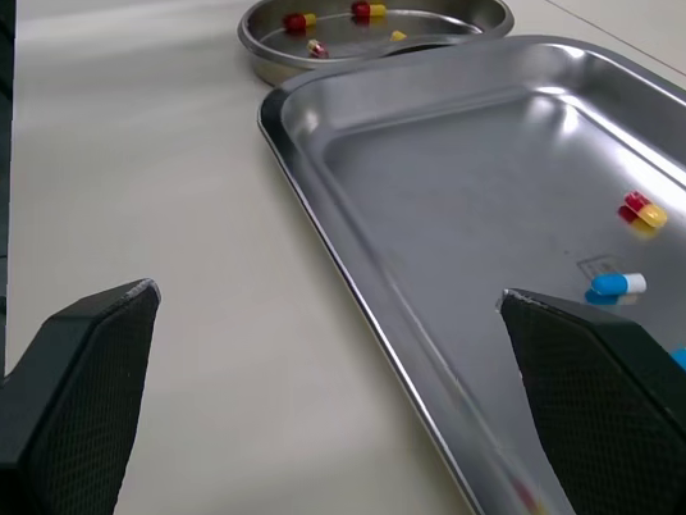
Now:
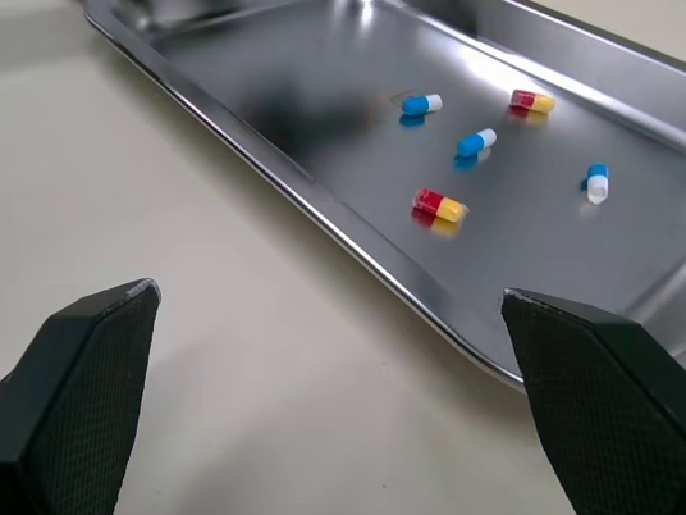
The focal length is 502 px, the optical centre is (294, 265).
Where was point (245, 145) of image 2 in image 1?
[388, 339]
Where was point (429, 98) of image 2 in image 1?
[631, 277]
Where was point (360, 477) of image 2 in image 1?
out of view
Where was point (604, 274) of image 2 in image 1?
out of view
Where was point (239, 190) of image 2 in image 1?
[373, 366]
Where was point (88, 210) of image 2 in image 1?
[210, 357]
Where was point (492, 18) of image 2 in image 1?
out of view
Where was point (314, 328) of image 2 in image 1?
out of view
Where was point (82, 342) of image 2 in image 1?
on the gripper
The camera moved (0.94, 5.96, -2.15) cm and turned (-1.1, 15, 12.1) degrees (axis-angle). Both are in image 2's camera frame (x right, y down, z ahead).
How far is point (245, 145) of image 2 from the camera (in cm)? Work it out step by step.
In image 1: (388, 339)
Lens distortion: small
With the camera's turn undone = (388, 339) rotated by (1.1, -15, -12.1) degrees = (268, 321)
Disparity in y = 321 - 145 = 176 px
Pixels from centre = 321 - 265 = 56 px
Depth = (focal length * move down - pixels from centre * move ahead) / disparity = (502 * 5.96 - 56 * (-2.15)) / 176 = (2991.92 - (-120.4)) / 176 = 3112.32 / 176 = 17.7 cm
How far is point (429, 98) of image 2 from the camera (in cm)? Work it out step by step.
In image 1: (631, 277)
Lens distortion: small
With the camera's turn undone = (631, 277) rotated by (1.1, -15, -12.1) degrees = (461, 217)
Disparity in y = 217 - 98 = 119 px
Pixels from centre = 217 - 265 = -48 px
Depth = (focal length * move down - pixels from centre * move ahead) / disparity = (502 * 5.96 - (-48) * (-2.15)) / 119 = (2991.92 - 103.2) / 119 = 2888.72 / 119 = 24.3 cm
